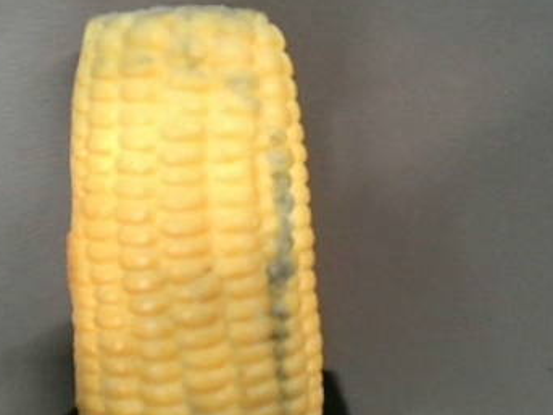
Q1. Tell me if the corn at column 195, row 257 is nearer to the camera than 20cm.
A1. Yes

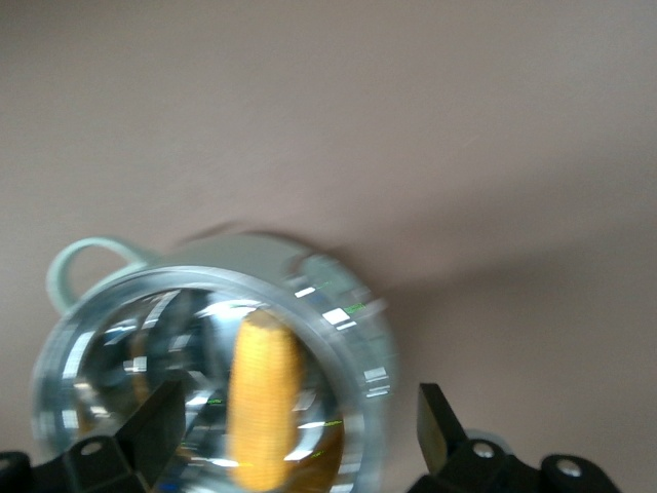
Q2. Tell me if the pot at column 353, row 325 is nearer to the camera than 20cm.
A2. No

